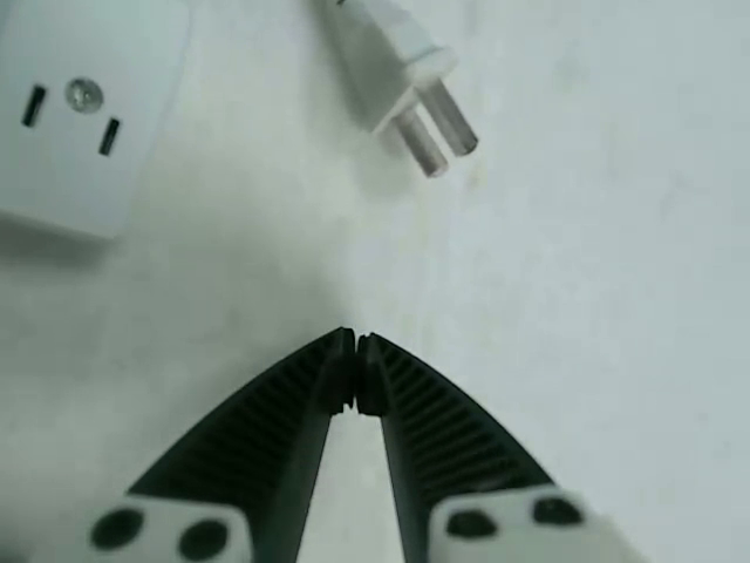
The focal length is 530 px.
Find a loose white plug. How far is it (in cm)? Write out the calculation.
Position in the image: (404, 60)
Edges: (360, 95), (456, 61)
Apparent size = √((456 − 360)² + (95 − 61)²) = 102 px
True size ≈ 2.2 cm
Distance from the camera = focal length × true size ÷ apparent size = 530 × 2.2 ÷ 102 = 11.4 cm
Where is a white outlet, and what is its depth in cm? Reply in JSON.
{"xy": [82, 106], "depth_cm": 9.4}
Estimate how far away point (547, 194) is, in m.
0.137
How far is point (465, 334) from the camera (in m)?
0.140
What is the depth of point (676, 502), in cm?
16.3
